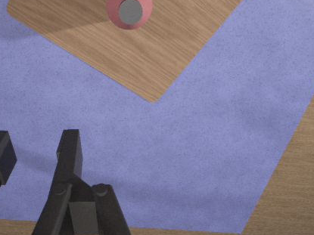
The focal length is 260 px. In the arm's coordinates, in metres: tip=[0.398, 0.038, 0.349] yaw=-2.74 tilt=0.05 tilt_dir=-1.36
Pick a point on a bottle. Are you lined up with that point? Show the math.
Bottle: pixel (129, 5)
Where the gripper would land: (95, 16)
Offset right in the picture ≈ 0.055 m
Offset up in the picture ≈ 0.038 m
Picture right, in the arm's axes = (cos(yaw), sin(yaw)) = (cos(-2.74), sin(-2.74)) = (-0.920, -0.391)
Picture up, in the arm's axes = (-sin(yaw), cos(yaw)) = (0.391, -0.920)
Move = offset right × picture right + offset up × picture up = 0.055 × (-0.920, -0.391) + 0.038 × (0.391, -0.920) = (-0.036, -0.056) m
New position = tip + move = (0.398, 0.038) + (-0.036, -0.056) = (0.362, -0.018) m
Distance to move = √((-0.036)² + (-0.056)²) = 0.067 m
Lined up (within 0.02 m)? 0.067 ≥ 0.02, so no
